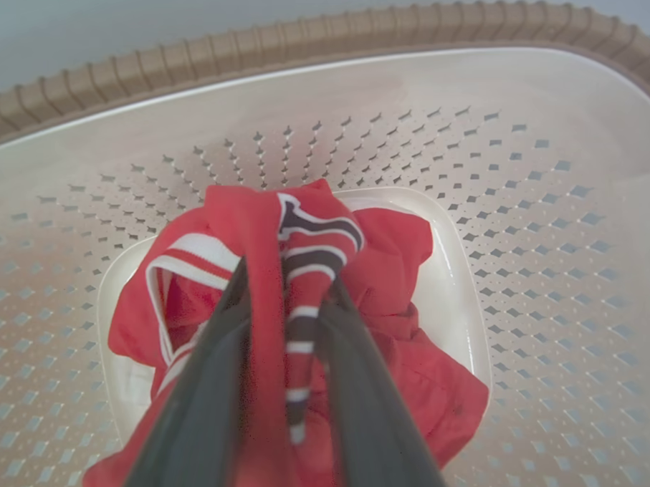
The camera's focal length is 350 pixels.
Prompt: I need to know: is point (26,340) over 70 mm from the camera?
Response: yep

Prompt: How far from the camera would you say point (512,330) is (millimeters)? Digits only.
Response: 241

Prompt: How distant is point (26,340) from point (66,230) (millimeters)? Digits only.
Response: 59

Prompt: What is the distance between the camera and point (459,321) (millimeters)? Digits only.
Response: 276

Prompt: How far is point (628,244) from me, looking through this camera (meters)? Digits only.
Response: 0.162

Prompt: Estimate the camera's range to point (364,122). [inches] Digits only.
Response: 6.4

